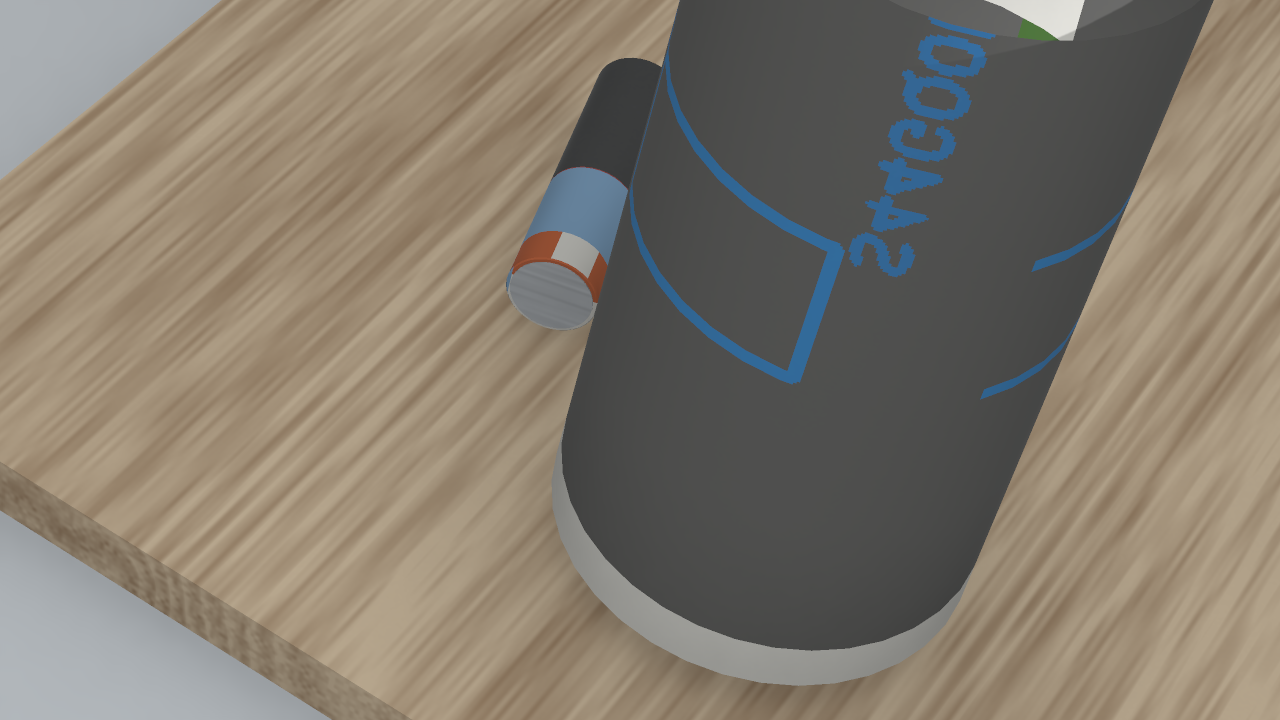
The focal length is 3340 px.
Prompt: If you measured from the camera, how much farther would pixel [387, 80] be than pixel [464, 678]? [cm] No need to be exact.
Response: 8

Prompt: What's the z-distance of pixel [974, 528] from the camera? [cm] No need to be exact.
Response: 45

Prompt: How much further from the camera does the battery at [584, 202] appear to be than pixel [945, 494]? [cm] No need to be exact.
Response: 7

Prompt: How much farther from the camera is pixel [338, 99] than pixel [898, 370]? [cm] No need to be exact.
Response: 12

